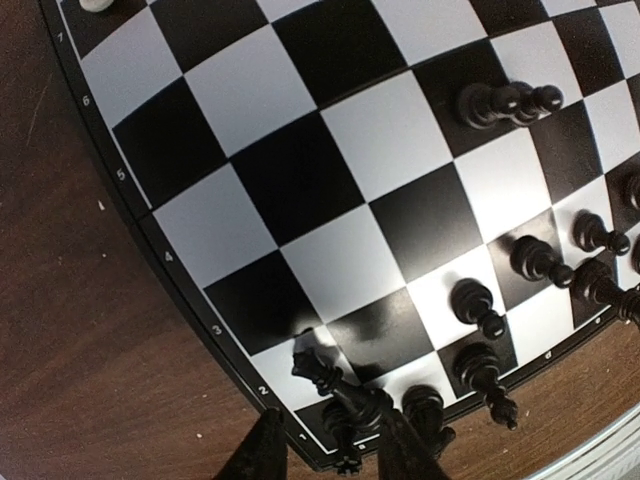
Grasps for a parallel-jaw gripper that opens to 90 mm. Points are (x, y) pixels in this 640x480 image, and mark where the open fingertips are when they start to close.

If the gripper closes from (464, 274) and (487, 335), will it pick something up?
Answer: Yes

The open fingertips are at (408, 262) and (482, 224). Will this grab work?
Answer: No

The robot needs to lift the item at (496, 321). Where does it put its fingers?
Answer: [[434, 330], [514, 279]]

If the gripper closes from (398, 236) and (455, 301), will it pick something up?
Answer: No

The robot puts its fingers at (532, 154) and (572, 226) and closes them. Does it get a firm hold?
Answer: No

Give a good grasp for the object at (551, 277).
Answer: [[517, 226], [550, 291]]

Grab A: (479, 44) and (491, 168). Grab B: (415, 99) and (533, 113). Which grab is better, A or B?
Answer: A

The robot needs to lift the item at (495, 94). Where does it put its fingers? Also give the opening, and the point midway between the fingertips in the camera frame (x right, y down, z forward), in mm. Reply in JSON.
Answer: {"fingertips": [[474, 57], [484, 153]], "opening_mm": 31, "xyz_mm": [47, -44, 90]}

